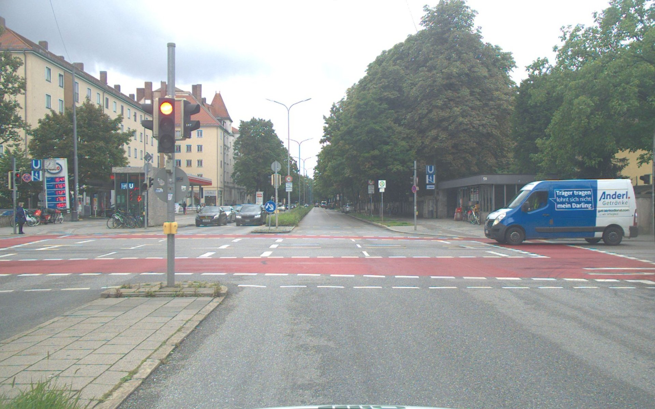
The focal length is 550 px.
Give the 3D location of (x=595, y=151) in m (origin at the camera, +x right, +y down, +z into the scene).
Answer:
(14.41, -2.61, 30.18)

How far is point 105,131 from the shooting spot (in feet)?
166

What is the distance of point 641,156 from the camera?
107ft

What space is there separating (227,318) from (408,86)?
4482 cm

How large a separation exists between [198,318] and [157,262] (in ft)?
26.3

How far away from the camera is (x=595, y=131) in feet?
100

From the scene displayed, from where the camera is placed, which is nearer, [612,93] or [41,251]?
[41,251]

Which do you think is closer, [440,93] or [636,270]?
[636,270]

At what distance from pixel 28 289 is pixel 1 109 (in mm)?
37950

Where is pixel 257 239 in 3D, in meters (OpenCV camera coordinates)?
(-3.18, 1.54, 23.27)

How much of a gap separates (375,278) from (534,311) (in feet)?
12.7

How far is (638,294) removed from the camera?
9564 mm

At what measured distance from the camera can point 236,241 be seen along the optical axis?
22.3 meters

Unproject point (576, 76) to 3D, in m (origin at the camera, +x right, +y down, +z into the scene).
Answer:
(12.53, -6.13, 28.36)

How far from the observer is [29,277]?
1211 centimetres

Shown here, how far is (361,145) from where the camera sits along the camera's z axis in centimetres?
4635

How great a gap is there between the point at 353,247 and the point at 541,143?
58.6 ft

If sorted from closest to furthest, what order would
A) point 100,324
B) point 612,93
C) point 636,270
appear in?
point 100,324
point 636,270
point 612,93

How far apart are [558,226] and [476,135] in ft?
88.8

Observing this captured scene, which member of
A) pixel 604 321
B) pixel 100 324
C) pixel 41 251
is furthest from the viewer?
pixel 41 251

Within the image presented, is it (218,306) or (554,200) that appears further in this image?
(554,200)

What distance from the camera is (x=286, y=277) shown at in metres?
11.3

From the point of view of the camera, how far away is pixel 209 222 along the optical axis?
39.8 metres
